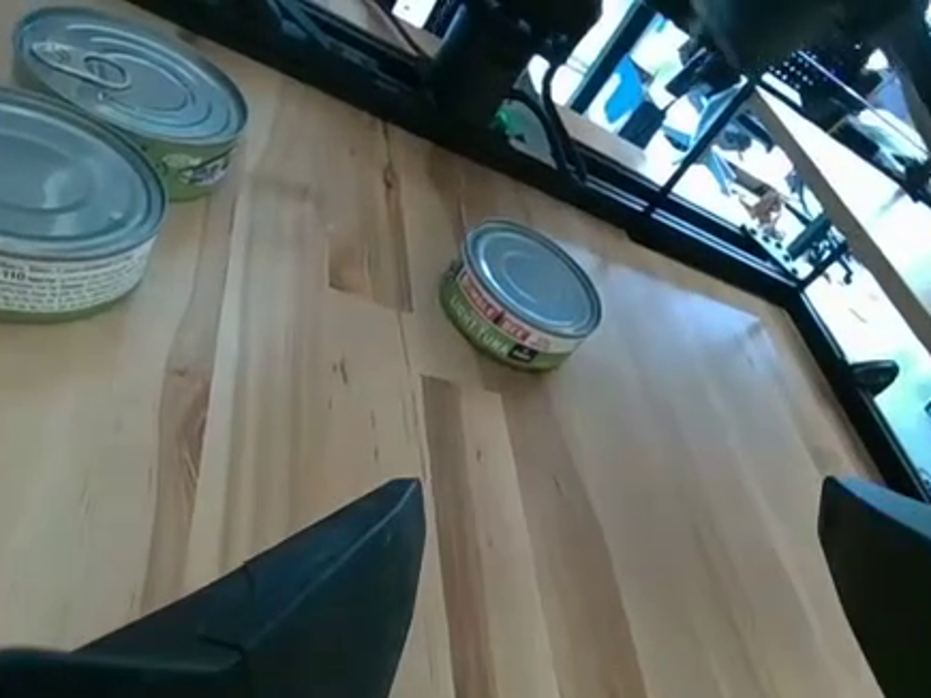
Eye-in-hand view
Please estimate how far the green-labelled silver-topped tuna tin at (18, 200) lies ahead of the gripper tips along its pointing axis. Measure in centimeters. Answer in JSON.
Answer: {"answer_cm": 13.4}
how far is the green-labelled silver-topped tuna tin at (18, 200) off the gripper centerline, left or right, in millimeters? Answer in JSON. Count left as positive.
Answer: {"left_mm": 190}
